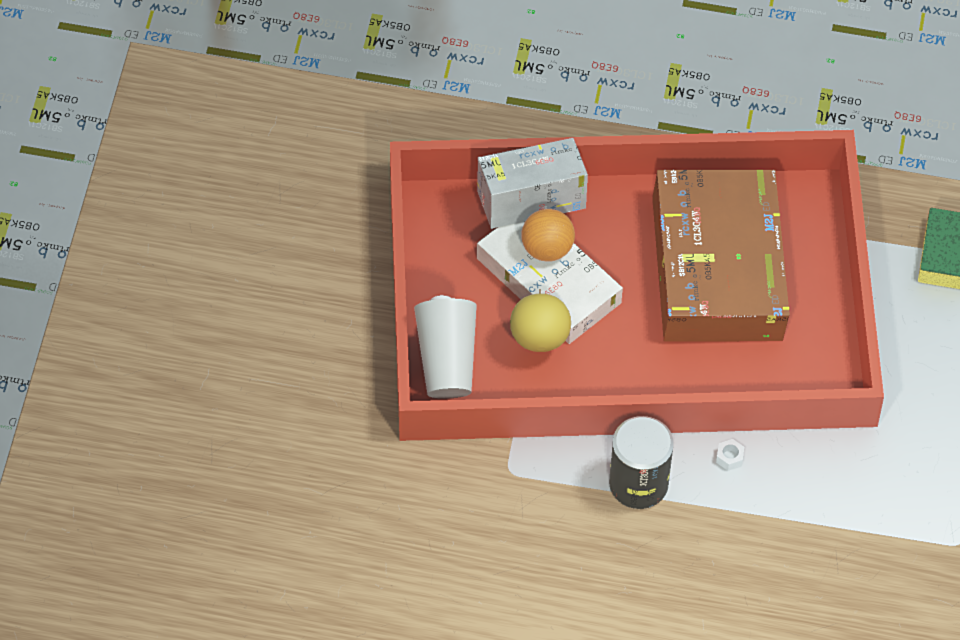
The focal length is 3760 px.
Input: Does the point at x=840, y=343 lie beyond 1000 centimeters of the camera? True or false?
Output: false
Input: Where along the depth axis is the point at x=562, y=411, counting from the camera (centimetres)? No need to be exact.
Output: 465 centimeters
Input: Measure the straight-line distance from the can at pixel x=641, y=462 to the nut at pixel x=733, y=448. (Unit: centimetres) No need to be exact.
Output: 18 centimeters
